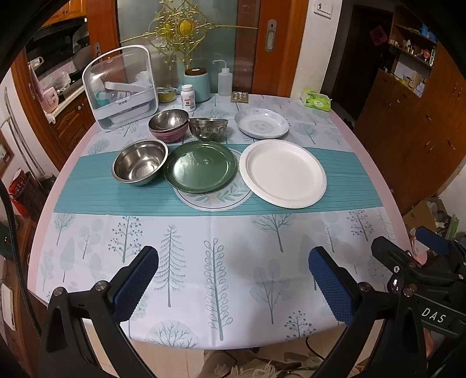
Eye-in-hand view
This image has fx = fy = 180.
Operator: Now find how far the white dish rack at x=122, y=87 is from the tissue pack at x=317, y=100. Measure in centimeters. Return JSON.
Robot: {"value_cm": 79.1}
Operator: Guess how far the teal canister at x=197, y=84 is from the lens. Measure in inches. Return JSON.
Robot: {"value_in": 22.3}
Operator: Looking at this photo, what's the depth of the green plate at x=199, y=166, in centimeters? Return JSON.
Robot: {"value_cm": 42.5}
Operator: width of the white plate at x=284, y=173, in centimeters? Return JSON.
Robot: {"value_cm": 22.8}
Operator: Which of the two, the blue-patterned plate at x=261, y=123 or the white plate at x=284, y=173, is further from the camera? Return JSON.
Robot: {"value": "blue-patterned plate"}
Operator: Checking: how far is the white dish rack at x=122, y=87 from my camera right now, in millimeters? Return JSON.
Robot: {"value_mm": 433}
